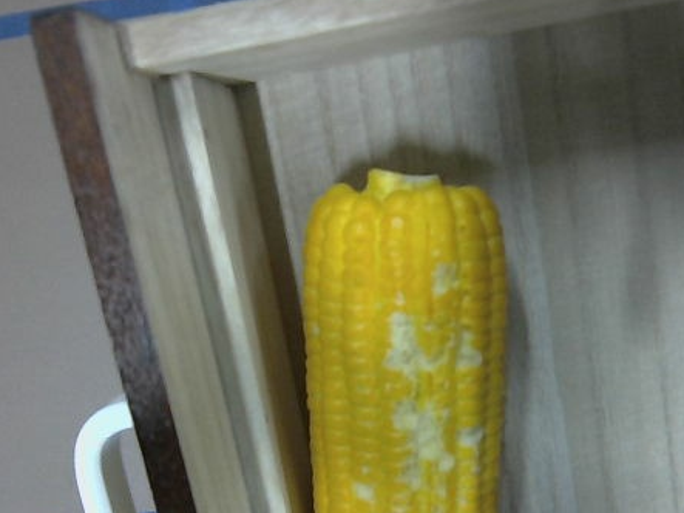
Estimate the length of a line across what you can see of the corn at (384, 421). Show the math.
True size: about 5.5 cm
Edge pixels: (311, 421), (502, 421)
Size in the image = 502 - 311 = 191 px
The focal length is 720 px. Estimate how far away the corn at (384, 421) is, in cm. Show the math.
Depth = focal length * true size / size in the image = 720 * 5.5 / 191 = 20.7 cm
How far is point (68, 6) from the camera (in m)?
0.319
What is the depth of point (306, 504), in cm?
22.5
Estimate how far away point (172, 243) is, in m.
0.171
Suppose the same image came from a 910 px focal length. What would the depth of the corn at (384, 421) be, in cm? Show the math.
Depth = focal length * true size / size in the image = 910 * 5.5 / 191 = 26.2 cm
